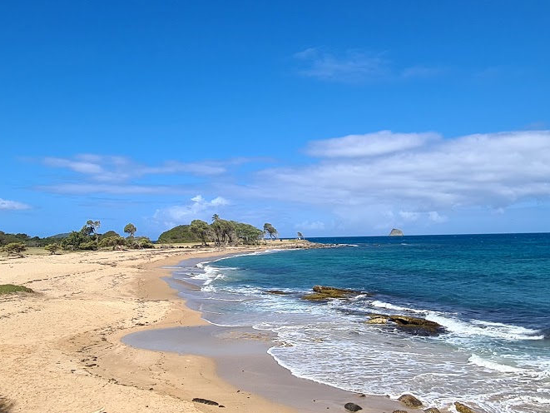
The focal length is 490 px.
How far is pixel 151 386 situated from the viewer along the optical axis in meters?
13.6

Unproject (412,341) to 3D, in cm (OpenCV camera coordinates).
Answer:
(569, 578, 2089)

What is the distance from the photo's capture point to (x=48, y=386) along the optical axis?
1249cm

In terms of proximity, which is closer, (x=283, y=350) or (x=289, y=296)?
(x=283, y=350)

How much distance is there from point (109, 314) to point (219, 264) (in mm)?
49652

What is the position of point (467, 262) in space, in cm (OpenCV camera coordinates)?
(2678, 820, 7097)

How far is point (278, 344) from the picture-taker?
2025 centimetres

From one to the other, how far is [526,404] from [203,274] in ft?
148

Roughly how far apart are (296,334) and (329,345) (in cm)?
258

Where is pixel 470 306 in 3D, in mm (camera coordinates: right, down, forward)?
(12338, 6480, 32016)

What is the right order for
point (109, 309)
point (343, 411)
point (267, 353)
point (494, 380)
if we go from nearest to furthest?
point (343, 411) < point (494, 380) < point (267, 353) < point (109, 309)

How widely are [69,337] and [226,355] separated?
6.65m

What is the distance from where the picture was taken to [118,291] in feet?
115

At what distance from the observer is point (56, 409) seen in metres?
10.8

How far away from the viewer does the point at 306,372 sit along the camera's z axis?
635 inches

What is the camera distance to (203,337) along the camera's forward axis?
21.2 meters

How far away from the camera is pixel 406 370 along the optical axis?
54.4ft

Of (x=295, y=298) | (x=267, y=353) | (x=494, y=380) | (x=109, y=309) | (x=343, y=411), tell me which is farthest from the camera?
(x=295, y=298)

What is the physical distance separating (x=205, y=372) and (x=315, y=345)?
5.89 m

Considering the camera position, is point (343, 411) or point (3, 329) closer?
point (343, 411)

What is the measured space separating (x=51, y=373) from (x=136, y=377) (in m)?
2.47

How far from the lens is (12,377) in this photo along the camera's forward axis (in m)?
13.0
